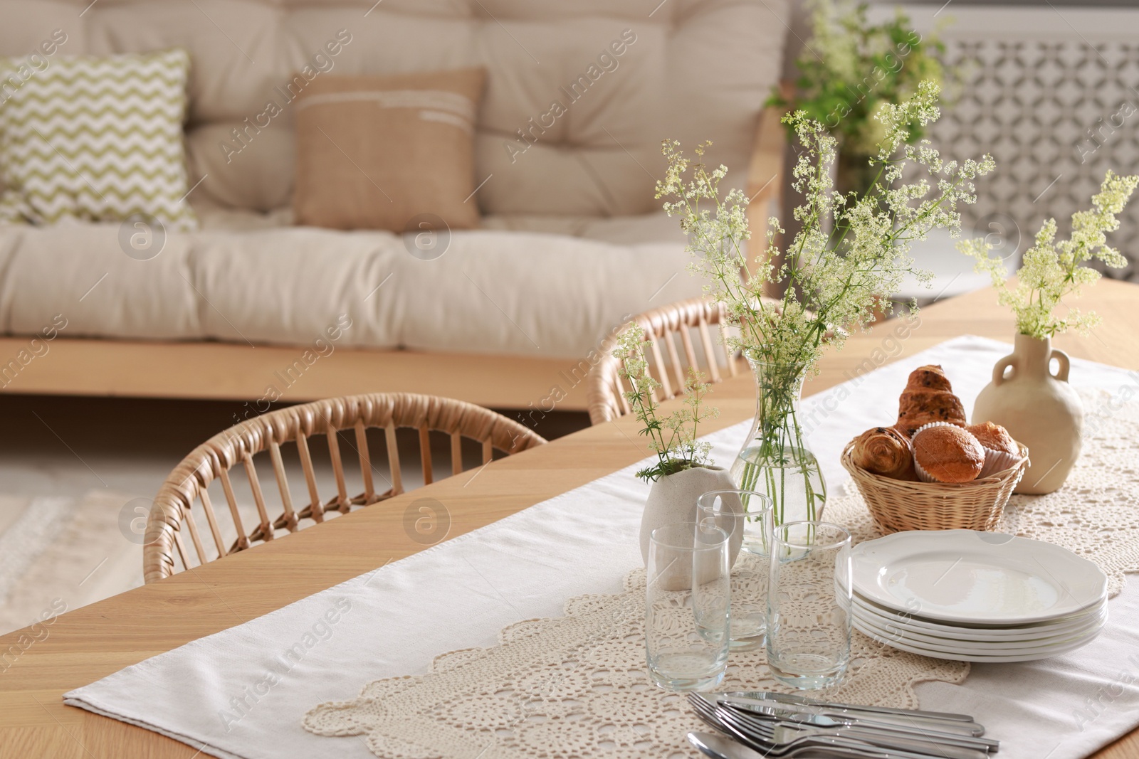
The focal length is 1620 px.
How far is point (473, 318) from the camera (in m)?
3.47
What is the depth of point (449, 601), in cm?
157.1
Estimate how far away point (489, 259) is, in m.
3.52
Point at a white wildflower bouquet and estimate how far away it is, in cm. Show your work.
Location: (814, 272)
Opposite edges: (735, 477), (926, 81)
Size in pixels = √((926 - 735)² + (477 - 81)²) = 440 px
True size ≈ 42.0 cm
Depth = focal length × true size / size in pixels = 1620 × 42.0 / 440 = 154.6 cm
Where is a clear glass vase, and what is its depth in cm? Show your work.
Location: (779, 452)
Opposite edges: (766, 552), (774, 363)
Size in pixels = √((774 - 766)² + (552 - 363)²) = 189 px
True size ≈ 18.7 cm
Depth = focal length × true size / size in pixels = 1620 × 18.7 / 189 = 160.3 cm
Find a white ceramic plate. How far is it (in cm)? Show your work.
Location: (982, 631)
Opposite edges: (854, 605), (1105, 614)
Size in pixels = √((1105 - 854)² + (614 - 605)²) = 251 px
True size ≈ 22.4 cm
Depth = focal length × true size / size in pixels = 1620 × 22.4 / 251 = 144.6 cm
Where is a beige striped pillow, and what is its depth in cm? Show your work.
Location: (389, 150)
Opposite edges: (297, 173), (473, 130)
Size in pixels = √((473 - 297)² + (173 - 130)²) = 181 px
True size ≈ 44.8 cm
Depth = focal length × true size / size in pixels = 1620 × 44.8 / 181 = 401.0 cm
